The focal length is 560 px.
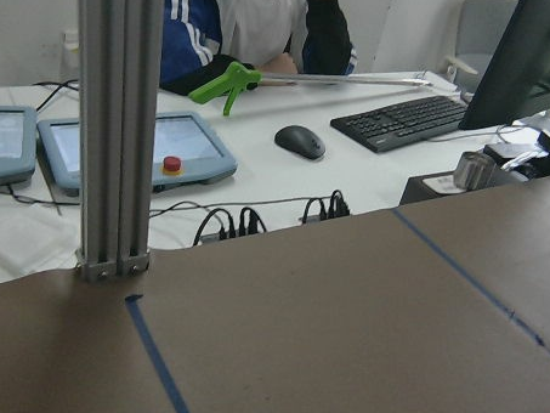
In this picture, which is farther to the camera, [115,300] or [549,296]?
[549,296]

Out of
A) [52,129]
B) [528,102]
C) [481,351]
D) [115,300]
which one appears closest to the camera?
[115,300]

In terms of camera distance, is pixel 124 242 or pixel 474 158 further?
pixel 474 158

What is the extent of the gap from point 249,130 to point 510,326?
626 millimetres

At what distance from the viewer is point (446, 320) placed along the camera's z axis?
0.619 meters

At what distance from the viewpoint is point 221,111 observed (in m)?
1.141

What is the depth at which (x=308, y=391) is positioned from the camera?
51.0 centimetres

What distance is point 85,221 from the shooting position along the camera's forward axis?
1.747 feet

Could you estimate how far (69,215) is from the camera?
2.553 ft

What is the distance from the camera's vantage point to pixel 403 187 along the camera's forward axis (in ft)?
3.371

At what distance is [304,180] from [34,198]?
1.426 feet

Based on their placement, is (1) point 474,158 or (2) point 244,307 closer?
(2) point 244,307

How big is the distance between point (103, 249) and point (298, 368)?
22.0 centimetres

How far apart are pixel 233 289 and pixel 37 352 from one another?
19.7 centimetres

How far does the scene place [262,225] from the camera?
78.5 centimetres

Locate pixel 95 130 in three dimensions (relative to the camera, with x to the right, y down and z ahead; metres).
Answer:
(-0.153, -0.065, 0.480)

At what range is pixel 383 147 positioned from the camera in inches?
44.04

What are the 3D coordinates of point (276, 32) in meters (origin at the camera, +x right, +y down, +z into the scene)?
(0.003, -0.416, 1.336)

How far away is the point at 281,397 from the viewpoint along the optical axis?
49.8 centimetres

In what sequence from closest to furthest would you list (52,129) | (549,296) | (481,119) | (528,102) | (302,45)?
(549,296) < (52,129) < (481,119) < (528,102) < (302,45)

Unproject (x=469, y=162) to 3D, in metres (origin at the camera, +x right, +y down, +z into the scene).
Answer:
(0.331, -0.076, 0.963)

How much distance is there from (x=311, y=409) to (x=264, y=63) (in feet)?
3.306

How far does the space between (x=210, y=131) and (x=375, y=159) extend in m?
0.326
